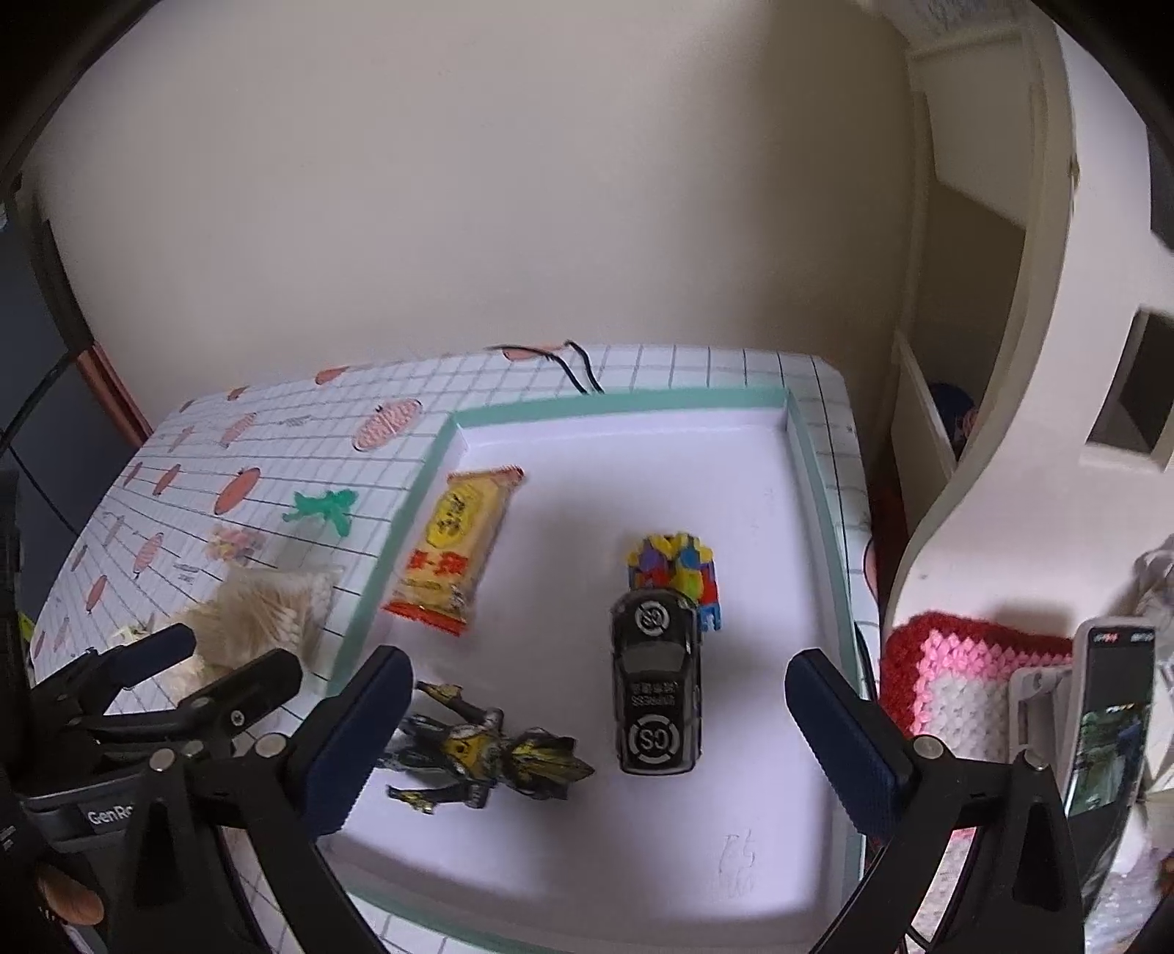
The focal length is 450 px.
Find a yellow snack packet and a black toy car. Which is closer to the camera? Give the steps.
Yellow snack packet: at (446, 561), depth: about 22.1 cm
Black toy car: at (654, 624), depth: about 15.7 cm
Depths: 15.7 < 22.1
Answer: black toy car
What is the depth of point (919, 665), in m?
0.17
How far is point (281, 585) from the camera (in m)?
0.23
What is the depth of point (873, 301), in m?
0.33
